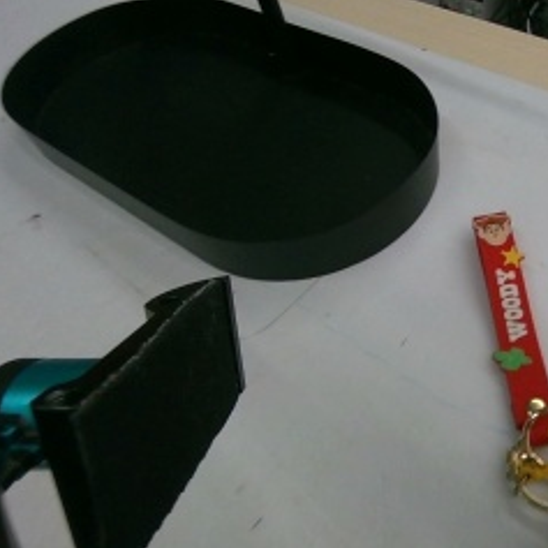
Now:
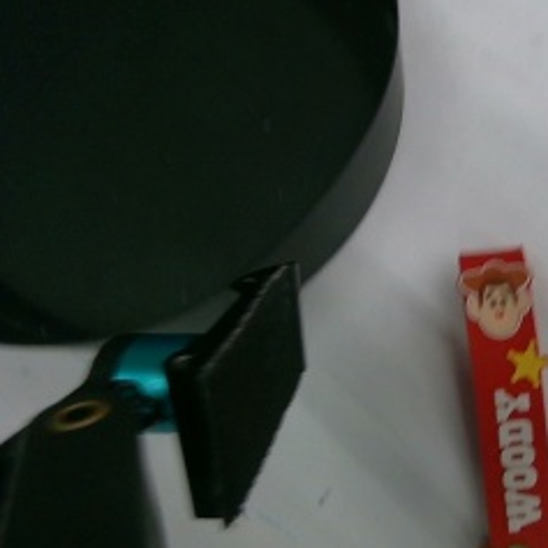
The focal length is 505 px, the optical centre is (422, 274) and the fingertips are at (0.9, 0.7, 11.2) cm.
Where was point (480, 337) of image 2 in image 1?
[485, 245]
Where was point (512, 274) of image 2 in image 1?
[499, 219]
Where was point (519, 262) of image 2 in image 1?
[503, 215]
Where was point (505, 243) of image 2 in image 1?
[496, 210]
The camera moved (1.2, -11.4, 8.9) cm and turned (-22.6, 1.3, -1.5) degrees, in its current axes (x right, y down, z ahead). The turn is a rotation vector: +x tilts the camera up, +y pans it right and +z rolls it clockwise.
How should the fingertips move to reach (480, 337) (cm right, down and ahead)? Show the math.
Match in image 1: (485, 245)
Lens distortion: small
With the camera's turn undone = (485, 245) rotated by (22.6, -1.3, 1.5) degrees = (483, 31)
Shift in y = 31 - 337 = -306 px
Pixels from centre = 31 - 274 = -243 px
Depth = (focal length · move down - pixels from centre · move ahead) / shift = (505 · (-11.4) - (-243) · 8.9) / (-306) = (-5757 - (-2162.7)) / (-306) = -3594.3 / (-306) = 11.7 cm
Right of the camera = (x - centre x) · depth / focal length = (480 - 422) · 11.7 / 505 = 1.3 cm
Down from the camera = (y - centre y) · depth / focal length = (337 - 274) · 11.7 / 505 = 1.5 cm
Offset = (right, down, depth) - fingertips = (1.3, 1.5, 11.7) - (0.9, 0.7, 11.2) = (0.4, 0.8, 0.5) cm
Would the fingertips close on that exact spot? yes
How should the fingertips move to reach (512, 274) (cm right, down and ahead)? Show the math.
Match in image 1: (499, 219)
Lens distortion: small
With the camera's turn undone = (499, 219) rotated by (22.6, -1.3, 1.5) degrees = (501, -1)
Shift in y = -1 - 274 = -275 px
Pixels from centre = -1 - 274 = -275 px
Depth = (focal length · move down - pixels from centre · move ahead) / shift = (505 · (-11.4) - (-275) · 8.9) / (-275) = (-5757 - (-2447.5)) / (-275) = -3309.5 / (-275) = 12.0 cm
Right of the camera = (x - centre x) · depth / focal length = (512 - 422) · 12.0 / 505 = 2.1 cm
Down from the camera = (y - centre y) · depth / focal length = (274 - 274) · 12.0 / 505 = 0.0 cm
Offset = (right, down, depth) - fingertips = (2.1, 0.0, 12.0) - (0.9, 0.7, 11.2) = (1.2, -0.7, 0.8) cm
Would the fingertips close on that exact spot? maybe
